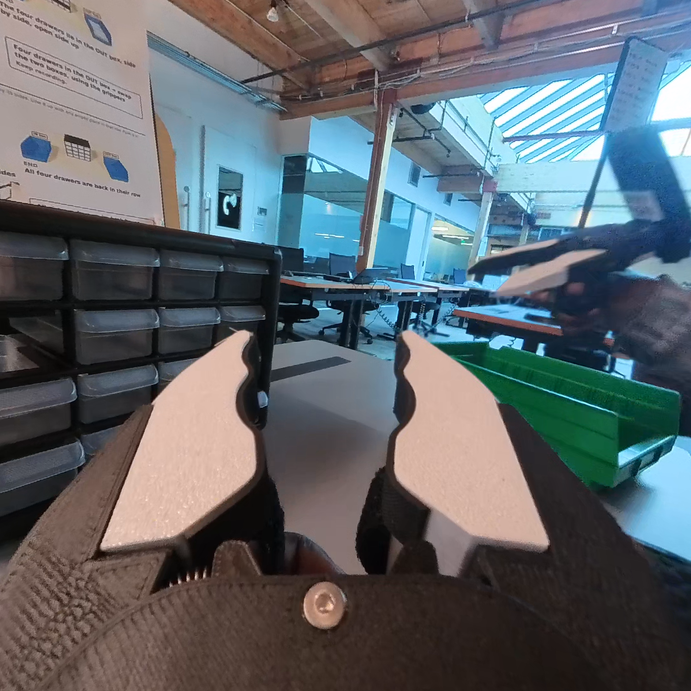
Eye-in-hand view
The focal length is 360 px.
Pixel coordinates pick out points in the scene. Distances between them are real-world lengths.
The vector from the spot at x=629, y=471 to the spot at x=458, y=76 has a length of 4.95 m.
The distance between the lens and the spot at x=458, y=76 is 4.15 m.
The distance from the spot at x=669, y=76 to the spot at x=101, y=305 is 5.95 m.
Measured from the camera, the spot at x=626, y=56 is 1.53 m away.
